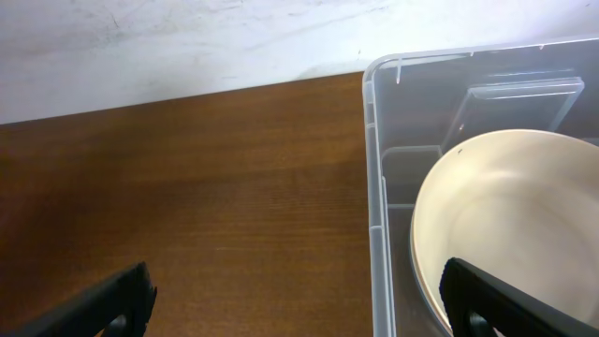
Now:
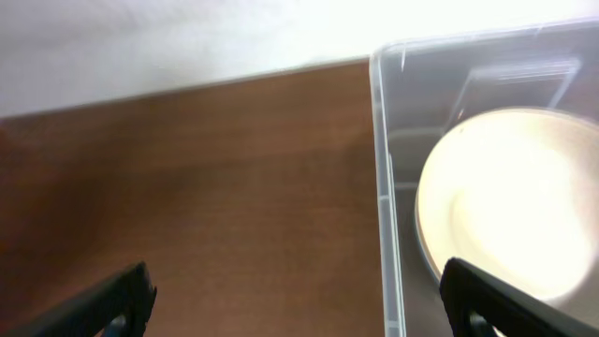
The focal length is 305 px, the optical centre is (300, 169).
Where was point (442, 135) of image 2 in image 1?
[440, 156]
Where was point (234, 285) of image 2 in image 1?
[217, 308]
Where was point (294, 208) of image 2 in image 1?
[283, 227]
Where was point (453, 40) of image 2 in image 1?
[450, 57]
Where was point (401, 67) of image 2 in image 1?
[396, 85]
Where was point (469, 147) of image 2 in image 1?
[467, 168]
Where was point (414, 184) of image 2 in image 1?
[409, 205]
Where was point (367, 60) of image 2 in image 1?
[361, 76]
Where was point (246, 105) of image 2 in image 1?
[239, 118]
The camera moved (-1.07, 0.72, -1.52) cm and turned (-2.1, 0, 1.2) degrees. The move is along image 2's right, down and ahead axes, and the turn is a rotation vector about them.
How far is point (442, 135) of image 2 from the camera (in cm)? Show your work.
In image 1: (440, 156)
Lens distortion: small
Corrected for the turn = (440, 156) rotated by (2.1, 0, -1.2) degrees = (440, 142)
Shift in y = 142 - 135 = 7 px, too small to triangulate
Depth ≈ 36.9 cm
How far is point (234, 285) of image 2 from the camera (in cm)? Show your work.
In image 1: (217, 308)
Lens distortion: small
Corrected for the turn = (217, 308) rotated by (2.1, 0, -1.2) degrees = (221, 296)
Shift in x = 221 - 234 = -13 px
Pixels from centre = 221 - 300 = -79 px
Depth = (focal length · move right - pixels from centre · move ahead) / shift = (305 · (-1.07) - (-79) · (-1.52)) / (-13) = (-326.35 - 120.08) / (-13) = -446.43 / (-13) = 34.3 cm
